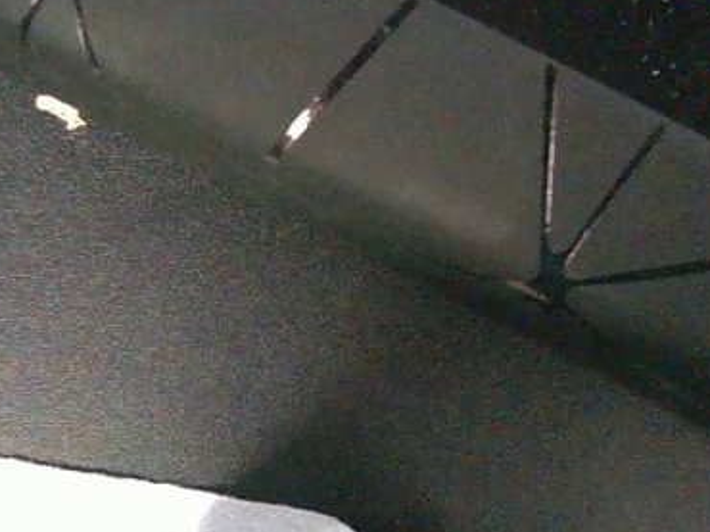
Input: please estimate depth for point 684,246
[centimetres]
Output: approximately 6.5 centimetres
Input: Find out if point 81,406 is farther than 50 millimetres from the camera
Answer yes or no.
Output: yes
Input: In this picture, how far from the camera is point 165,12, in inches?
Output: approximately 2.6 inches
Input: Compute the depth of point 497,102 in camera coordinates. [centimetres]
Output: approximately 6.5 centimetres
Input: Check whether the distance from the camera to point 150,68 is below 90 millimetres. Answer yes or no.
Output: yes
